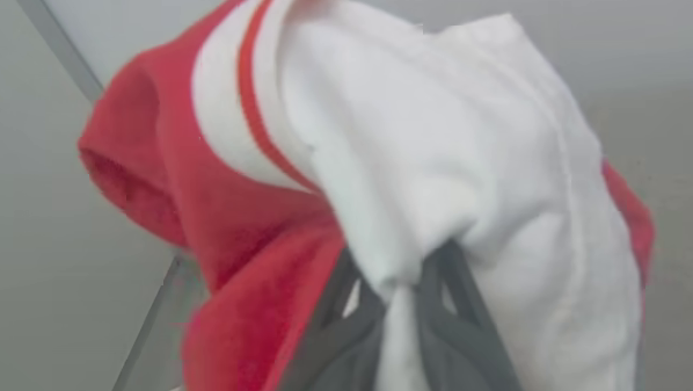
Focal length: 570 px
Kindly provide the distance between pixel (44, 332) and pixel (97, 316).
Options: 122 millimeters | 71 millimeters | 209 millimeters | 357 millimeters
71 millimeters
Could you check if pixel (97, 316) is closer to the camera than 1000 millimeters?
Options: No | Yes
Yes
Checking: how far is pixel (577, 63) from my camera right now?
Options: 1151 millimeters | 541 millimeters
541 millimeters
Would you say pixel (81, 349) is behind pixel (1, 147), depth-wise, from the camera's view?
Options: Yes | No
Yes
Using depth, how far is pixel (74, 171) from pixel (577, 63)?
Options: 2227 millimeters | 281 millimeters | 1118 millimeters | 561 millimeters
561 millimeters
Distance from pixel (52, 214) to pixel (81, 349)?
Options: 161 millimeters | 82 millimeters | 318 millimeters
161 millimeters
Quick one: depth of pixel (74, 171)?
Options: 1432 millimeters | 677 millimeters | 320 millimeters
677 millimeters
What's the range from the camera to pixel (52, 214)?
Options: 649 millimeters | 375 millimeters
649 millimeters
